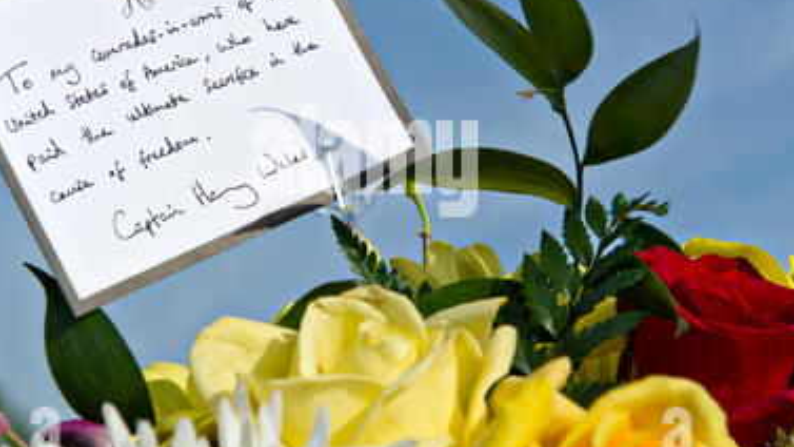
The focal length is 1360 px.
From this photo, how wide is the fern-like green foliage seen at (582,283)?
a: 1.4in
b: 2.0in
a: 1.4in
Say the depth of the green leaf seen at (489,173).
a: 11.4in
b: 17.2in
b: 17.2in
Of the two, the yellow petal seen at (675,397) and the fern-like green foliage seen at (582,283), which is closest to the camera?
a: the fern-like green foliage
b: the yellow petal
b: the yellow petal
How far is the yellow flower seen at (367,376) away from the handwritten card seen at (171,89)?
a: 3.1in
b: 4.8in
b: 4.8in
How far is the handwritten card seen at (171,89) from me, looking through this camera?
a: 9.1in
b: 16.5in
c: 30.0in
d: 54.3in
b: 16.5in
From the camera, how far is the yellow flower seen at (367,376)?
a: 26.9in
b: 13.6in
b: 13.6in
